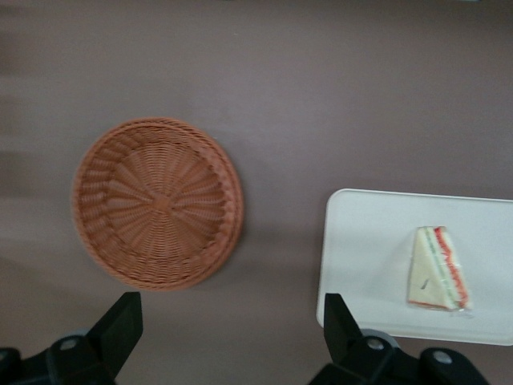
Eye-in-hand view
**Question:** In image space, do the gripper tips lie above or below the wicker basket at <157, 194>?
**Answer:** below

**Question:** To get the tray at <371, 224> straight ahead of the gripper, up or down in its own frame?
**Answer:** down

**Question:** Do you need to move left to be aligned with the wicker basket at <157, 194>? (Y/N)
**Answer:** Y

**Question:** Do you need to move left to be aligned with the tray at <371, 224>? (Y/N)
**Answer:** N

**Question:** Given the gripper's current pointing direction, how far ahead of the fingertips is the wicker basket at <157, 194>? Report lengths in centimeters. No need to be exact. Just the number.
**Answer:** 40

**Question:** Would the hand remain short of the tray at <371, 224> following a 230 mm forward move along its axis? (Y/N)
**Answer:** Y

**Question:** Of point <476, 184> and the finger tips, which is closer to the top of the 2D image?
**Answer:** point <476, 184>

